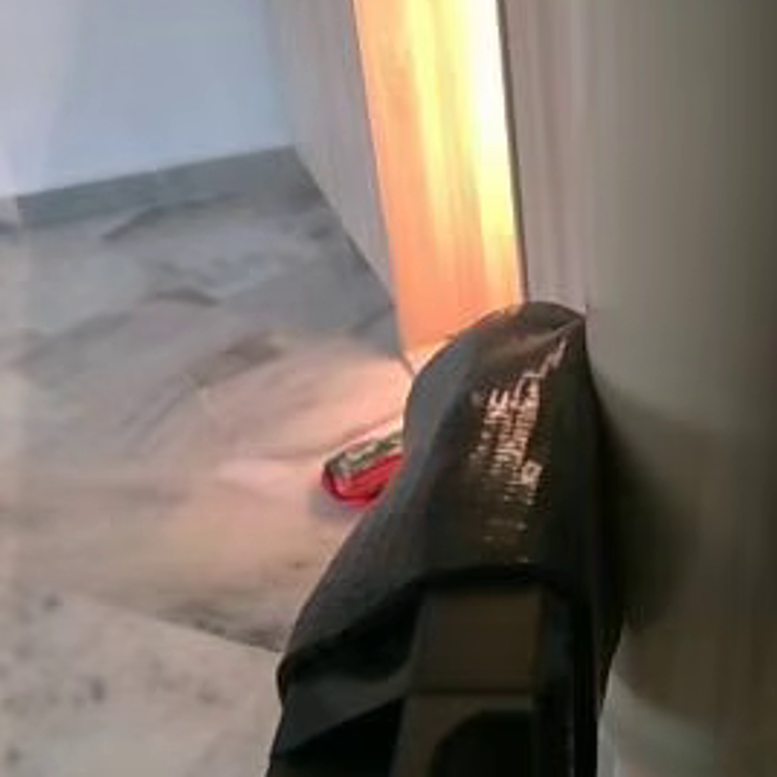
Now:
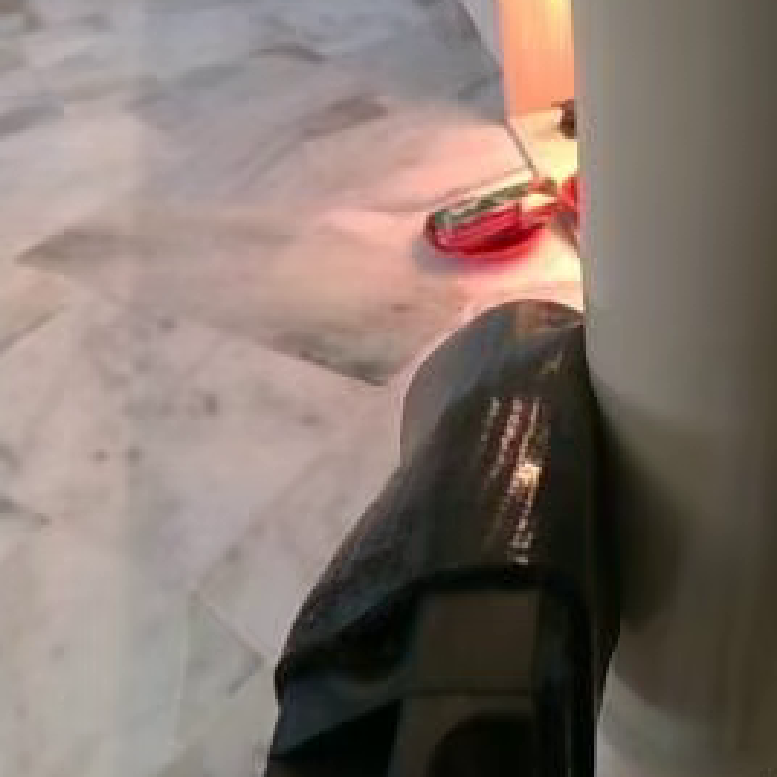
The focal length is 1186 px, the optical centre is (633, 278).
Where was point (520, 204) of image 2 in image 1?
hidden
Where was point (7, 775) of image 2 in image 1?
out of view
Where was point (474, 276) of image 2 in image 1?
hidden
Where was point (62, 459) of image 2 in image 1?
out of view
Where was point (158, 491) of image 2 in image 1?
out of view
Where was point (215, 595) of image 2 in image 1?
out of view
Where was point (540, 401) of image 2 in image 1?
on the gripper
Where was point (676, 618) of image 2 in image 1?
on the gripper
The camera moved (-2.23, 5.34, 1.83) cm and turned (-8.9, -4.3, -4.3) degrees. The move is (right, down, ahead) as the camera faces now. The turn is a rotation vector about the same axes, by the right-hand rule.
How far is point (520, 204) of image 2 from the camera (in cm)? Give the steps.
In image 1: hidden, so can't triangulate
Estimated depth ≈ 152.6 cm
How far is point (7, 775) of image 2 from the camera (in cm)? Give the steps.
In image 1: out of view, so can't triangulate
Estimated depth ≈ 91.2 cm
